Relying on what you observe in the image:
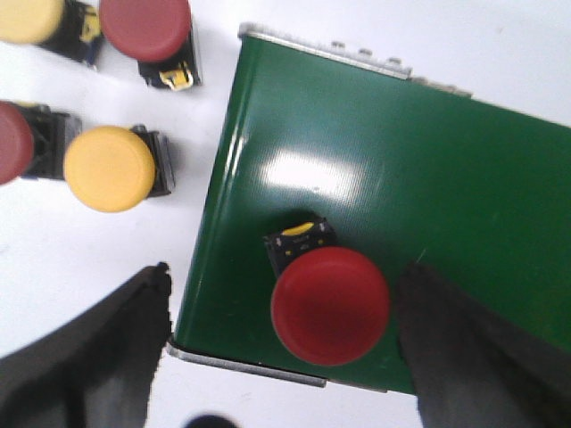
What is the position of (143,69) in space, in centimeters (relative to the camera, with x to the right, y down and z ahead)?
(-7.4, -6.5, 22.8)

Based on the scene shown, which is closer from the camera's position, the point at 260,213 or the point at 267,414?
the point at 260,213

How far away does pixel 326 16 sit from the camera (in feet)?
0.887

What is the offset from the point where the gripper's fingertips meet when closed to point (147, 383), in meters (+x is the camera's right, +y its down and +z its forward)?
(-0.030, 0.008, -0.020)

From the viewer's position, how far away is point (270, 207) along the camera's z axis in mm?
209

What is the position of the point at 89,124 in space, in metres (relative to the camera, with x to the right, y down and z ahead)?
(-0.118, -0.043, 0.265)

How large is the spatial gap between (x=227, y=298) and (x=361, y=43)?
17.4cm

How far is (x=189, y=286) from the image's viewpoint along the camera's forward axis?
8.35 inches

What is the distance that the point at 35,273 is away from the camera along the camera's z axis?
0.272m

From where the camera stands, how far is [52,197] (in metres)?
0.268

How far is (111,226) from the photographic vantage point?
273 mm

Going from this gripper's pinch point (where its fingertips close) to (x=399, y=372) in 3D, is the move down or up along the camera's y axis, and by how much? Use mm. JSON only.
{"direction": "down", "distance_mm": 56}

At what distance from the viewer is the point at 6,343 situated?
0.275 m

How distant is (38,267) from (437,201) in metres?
0.236

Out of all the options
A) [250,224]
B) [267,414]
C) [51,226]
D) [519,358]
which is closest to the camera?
[519,358]

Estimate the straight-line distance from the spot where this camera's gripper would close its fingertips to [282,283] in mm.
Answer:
44

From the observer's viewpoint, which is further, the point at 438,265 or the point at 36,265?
the point at 36,265

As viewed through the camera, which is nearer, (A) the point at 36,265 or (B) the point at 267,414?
(A) the point at 36,265

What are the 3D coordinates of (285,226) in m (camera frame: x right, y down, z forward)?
(0.000, 0.015, 0.211)

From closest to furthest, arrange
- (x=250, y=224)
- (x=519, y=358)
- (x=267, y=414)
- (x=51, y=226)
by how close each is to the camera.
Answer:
(x=519, y=358), (x=250, y=224), (x=51, y=226), (x=267, y=414)

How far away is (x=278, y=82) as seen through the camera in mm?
203

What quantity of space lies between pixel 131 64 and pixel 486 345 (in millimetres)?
248

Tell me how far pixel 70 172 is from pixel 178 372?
0.157 metres

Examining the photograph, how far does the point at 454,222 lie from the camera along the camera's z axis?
218mm

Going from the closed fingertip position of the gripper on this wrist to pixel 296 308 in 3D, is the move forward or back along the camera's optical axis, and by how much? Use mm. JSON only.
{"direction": "forward", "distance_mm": 41}

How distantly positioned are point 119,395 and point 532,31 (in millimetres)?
311

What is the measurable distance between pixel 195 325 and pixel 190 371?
94 mm
